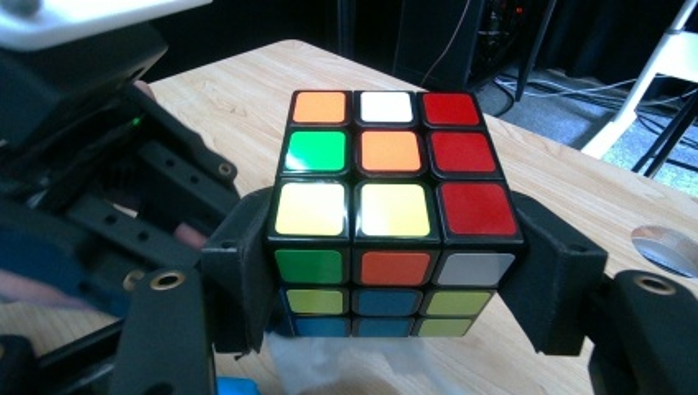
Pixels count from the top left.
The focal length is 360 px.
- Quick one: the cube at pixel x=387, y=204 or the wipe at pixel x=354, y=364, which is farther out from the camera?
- the wipe
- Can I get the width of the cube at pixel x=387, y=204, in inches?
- 2 inches
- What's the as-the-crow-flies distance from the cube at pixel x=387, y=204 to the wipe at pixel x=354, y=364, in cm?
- 16 centimeters
